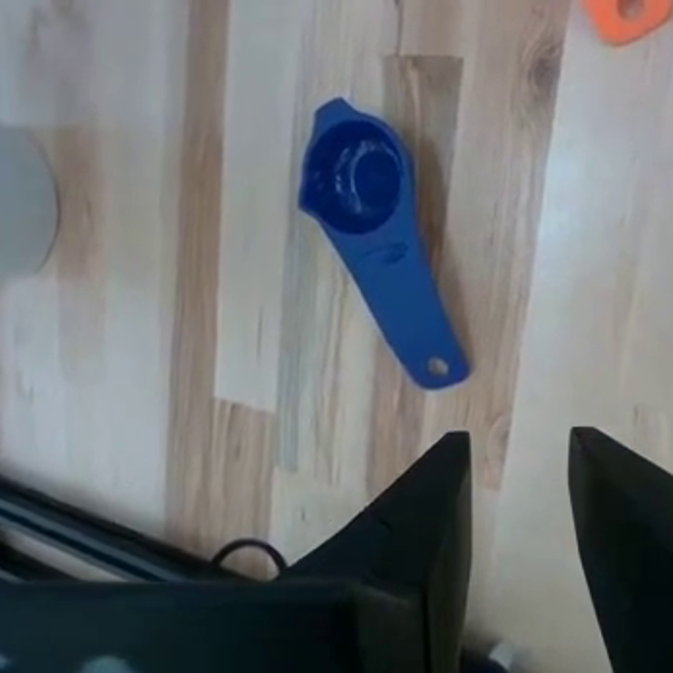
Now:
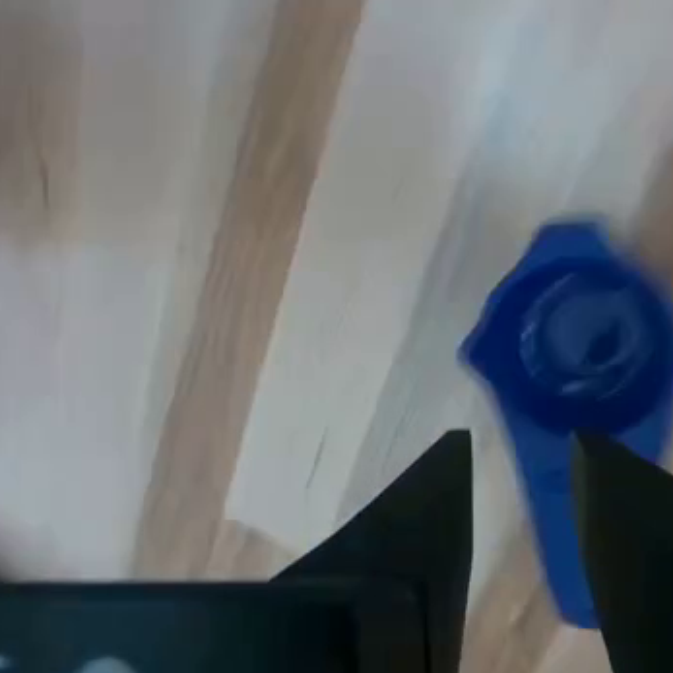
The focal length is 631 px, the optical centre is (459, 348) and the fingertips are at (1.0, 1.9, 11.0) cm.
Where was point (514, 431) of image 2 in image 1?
[336, 244]
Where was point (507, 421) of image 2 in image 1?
[331, 239]
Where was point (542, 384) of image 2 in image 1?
[348, 209]
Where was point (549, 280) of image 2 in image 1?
[343, 143]
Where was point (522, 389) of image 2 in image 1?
[337, 216]
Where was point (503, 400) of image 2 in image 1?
[326, 226]
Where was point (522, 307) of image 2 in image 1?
[329, 162]
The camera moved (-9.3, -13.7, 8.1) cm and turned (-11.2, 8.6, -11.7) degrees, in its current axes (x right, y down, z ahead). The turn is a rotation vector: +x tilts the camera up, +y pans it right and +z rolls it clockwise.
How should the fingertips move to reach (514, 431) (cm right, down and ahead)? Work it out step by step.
In image 1: (336, 244)
Lens distortion: small
With the camera's turn undone = (336, 244) rotated by (11.2, -8.6, 11.7) degrees = (264, 69)
Disparity in y = 69 - 431 = -362 px
Pixels from centre = 69 - 348 = -279 px
Depth = (focal length * move down - pixels from centre * move ahead) / disparity = (631 * (-13.7) - (-279) * 8.1) / (-362) = (-8644.7 - (-2259.9)) / (-362) = -6384.8 / (-362) = 17.6 cm
Right of the camera = (x - centre x) * depth / focal length = (514 - 459) * 17.6 / 631 = 1.5 cm
Down from the camera = (y - centre y) * depth / focal length = (431 - 348) * 17.6 / 631 = 2.3 cm
Offset = (right, down, depth) - fingertips = (1.5, 2.3, 17.6) - (1.0, 1.9, 11.0) = (0.5, 0.4, 6.6) cm
Would closing now pinch that exact spot? no
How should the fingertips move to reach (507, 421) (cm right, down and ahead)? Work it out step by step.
In image 1: (331, 239)
Lens distortion: small
With the camera's turn undone = (331, 239) rotated by (11.2, -8.6, 11.7) degrees = (259, 62)
Disparity in y = 62 - 421 = -359 px
Pixels from centre = 62 - 348 = -286 px
Depth = (focal length * move down - pixels from centre * move ahead) / disparity = (631 * (-13.7) - (-286) * 8.1) / (-359) = (-8644.7 - (-2316.6)) / (-359) = -6328.1 / (-359) = 17.6 cm
Right of the camera = (x - centre x) * depth / focal length = (507 - 459) * 17.6 / 631 = 1.3 cm
Down from the camera = (y - centre y) * depth / focal length = (421 - 348) * 17.6 / 631 = 2.0 cm
Offset = (right, down, depth) - fingertips = (1.3, 2.0, 17.6) - (1.0, 1.9, 11.0) = (0.3, 0.1, 6.6) cm
Would closing now pinch that exact spot? no
